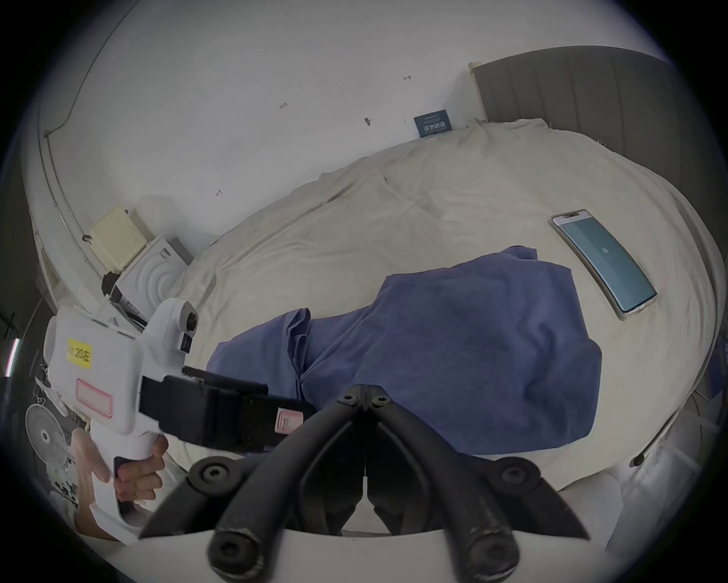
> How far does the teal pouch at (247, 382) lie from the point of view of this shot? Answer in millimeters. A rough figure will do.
not in view
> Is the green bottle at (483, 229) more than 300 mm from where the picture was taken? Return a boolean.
green bottle not found
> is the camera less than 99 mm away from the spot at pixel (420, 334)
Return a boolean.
false
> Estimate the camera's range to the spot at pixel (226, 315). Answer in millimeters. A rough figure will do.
380
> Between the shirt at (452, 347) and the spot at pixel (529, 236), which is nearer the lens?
shirt at (452, 347)
